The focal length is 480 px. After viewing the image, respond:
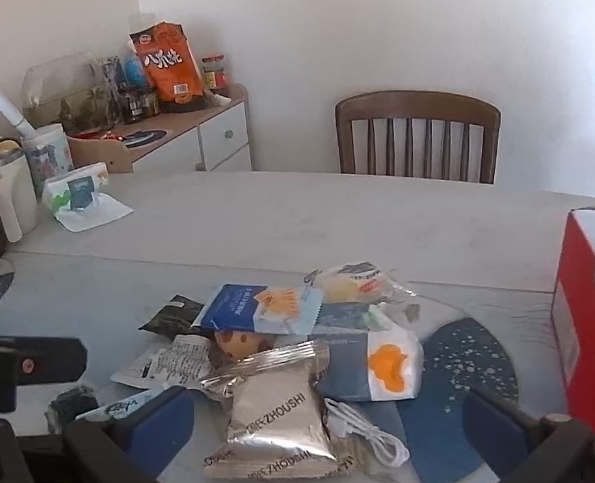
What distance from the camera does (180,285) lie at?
52.3cm

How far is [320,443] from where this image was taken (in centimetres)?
29.3

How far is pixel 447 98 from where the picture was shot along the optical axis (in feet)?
3.962

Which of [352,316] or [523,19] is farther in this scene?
[523,19]

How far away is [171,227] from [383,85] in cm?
85.9

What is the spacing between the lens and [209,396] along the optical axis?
344 mm

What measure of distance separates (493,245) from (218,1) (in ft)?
3.788

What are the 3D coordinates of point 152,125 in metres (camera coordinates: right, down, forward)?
(-0.369, -0.296, 1.171)

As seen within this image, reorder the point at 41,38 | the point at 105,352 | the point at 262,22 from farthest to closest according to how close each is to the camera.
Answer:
1. the point at 262,22
2. the point at 41,38
3. the point at 105,352

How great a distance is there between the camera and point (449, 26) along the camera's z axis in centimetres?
115.8

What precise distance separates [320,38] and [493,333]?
1.102 m

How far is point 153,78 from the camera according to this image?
1266mm

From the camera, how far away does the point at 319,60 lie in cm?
131.1

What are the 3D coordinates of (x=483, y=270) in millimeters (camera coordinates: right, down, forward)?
(198, 29, 491)

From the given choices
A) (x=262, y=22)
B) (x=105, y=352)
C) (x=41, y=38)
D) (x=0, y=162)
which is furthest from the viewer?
(x=262, y=22)

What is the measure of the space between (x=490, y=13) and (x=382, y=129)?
0.451 m

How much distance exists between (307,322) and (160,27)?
1.081 meters

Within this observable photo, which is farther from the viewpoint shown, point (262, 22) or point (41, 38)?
point (262, 22)

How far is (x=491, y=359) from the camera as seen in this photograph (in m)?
0.369

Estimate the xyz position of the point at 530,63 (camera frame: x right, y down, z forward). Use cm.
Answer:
(61.1, -49.0, 112.9)

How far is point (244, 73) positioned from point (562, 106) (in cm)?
91.9

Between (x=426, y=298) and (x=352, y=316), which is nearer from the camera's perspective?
(x=352, y=316)

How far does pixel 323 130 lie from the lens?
1405mm
